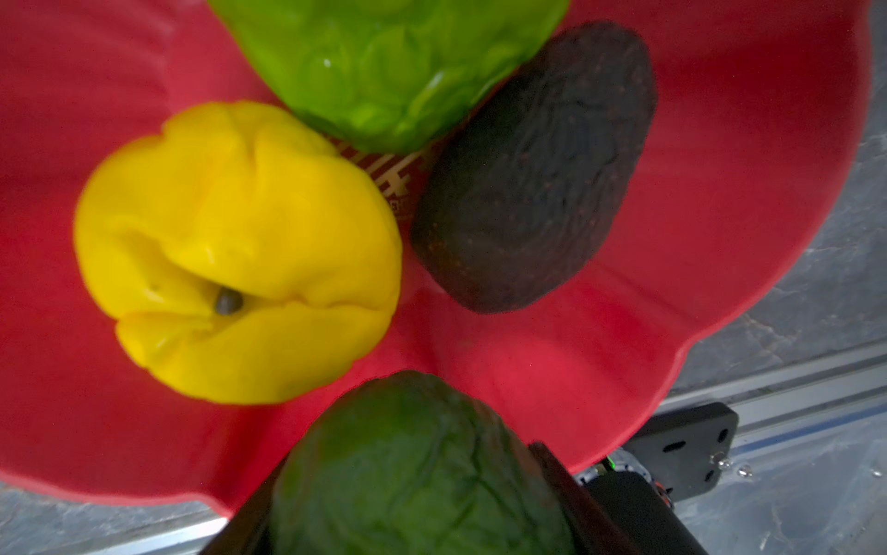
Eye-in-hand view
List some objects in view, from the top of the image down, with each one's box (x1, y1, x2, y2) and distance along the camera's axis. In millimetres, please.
1. red bowl: [0, 0, 870, 515]; 95 mm
2. yellow bell pepper: [74, 102, 402, 404]; 56 mm

